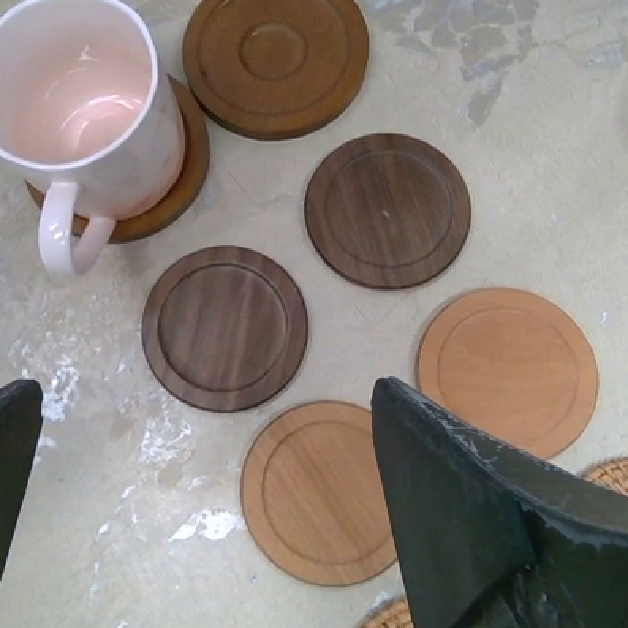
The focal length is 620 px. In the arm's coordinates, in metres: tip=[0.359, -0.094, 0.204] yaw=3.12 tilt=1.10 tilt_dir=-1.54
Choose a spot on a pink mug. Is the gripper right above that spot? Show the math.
Pink mug: pixel (81, 102)
Where the gripper would land: (259, 427)
Error right in the image ≈ -0.095 m
Error up in the image ≈ 0.177 m
Image right, in the arm's axes = (cos(yaw), sin(yaw)) = (cos(3.12), sin(3.12)) = (-1.000, 0.022)
Image up, in the arm's axes = (-sin(yaw), cos(yaw)) = (-0.022, -1.000)
Move = error right × image right + error up × image up = -0.095 × (-1.000, 0.022) + 0.177 × (-0.022, -1.000) = (0.091, -0.179) m
New position = tip + move = (0.359, -0.094) + (0.091, -0.179) = (0.450, -0.273) m
Length of the move = √(0.091² + (-0.179)²) = 0.201 m
Lined up (within 0.02 m)? 0.201 ≥ 0.02, so no
